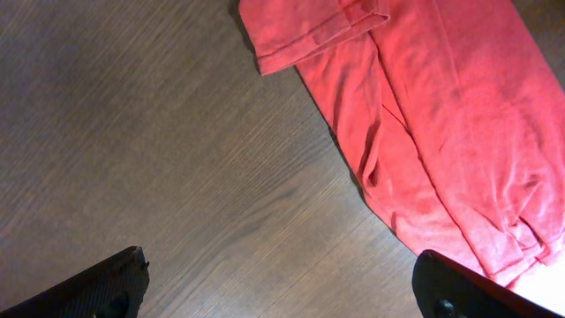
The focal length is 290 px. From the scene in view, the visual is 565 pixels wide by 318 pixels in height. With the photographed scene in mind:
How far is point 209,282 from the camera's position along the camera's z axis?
0.300 metres

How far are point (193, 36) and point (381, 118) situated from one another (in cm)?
18.5

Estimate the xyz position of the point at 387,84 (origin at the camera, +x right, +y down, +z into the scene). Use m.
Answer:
(0.099, -0.068, 0.263)

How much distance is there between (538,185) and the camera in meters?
0.284

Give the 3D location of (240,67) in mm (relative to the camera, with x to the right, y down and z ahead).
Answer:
(-36, -81, 258)

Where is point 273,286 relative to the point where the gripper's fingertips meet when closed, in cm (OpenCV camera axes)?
(-0.7, 10.2, 21.0)

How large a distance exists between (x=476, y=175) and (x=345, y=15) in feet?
0.656

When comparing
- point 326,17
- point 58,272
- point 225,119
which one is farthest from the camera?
point 58,272

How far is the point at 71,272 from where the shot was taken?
290 millimetres

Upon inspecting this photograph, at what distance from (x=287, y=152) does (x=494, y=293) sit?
8.64 inches

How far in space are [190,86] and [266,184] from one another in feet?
0.379

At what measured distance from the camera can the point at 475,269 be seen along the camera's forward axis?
1.017ft

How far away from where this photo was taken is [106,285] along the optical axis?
0.240 ft

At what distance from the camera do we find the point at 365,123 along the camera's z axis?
268 mm

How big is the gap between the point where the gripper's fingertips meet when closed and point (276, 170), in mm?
186

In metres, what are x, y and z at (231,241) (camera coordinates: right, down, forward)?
(-0.049, 0.085, 0.292)

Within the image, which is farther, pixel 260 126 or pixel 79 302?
pixel 260 126

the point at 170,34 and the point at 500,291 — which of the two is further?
the point at 170,34

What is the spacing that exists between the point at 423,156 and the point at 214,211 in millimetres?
211

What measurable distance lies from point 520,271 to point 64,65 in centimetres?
50.2

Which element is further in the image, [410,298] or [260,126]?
[410,298]

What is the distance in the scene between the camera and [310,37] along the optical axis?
0.243 metres

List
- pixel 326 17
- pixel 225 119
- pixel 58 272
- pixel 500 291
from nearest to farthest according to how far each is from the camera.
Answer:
pixel 500 291, pixel 326 17, pixel 225 119, pixel 58 272

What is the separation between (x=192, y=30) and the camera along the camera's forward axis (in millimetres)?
250

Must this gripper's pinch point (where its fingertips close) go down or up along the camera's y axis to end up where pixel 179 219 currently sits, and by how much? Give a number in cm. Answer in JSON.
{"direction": "down", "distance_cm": 2.6}

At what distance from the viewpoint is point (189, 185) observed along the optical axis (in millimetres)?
278

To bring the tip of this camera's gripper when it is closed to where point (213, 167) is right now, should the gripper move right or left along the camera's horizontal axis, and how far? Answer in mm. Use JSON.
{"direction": "left", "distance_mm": 64}
